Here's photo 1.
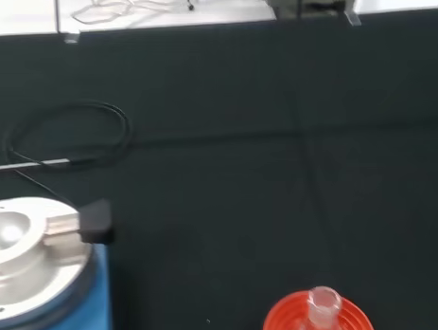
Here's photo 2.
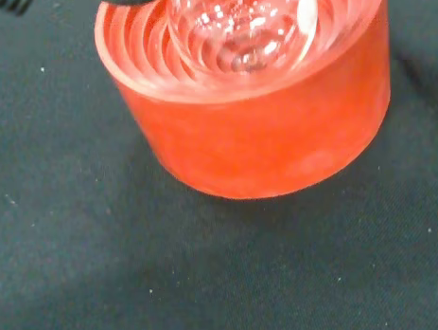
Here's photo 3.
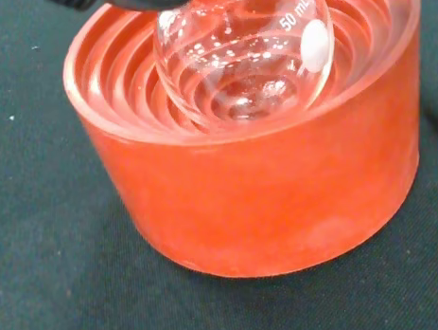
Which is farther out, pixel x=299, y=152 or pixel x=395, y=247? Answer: pixel x=395, y=247
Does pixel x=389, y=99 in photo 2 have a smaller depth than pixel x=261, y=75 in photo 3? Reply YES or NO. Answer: NO
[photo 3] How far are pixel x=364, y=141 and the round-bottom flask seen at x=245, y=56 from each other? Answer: 1.5 inches
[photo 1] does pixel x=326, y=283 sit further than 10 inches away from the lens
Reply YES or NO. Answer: YES
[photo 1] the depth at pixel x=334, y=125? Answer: 31.3 inches
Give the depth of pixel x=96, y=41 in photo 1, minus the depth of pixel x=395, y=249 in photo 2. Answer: 32.2 inches
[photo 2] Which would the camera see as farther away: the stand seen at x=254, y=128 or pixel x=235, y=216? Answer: pixel x=235, y=216
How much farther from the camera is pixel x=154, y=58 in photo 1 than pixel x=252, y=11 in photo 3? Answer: 31.3 inches
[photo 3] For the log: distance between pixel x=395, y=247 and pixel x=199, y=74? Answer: 2.7 inches
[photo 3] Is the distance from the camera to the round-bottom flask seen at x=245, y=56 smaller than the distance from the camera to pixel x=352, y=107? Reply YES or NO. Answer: NO
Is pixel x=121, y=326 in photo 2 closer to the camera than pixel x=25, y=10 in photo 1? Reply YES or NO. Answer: YES
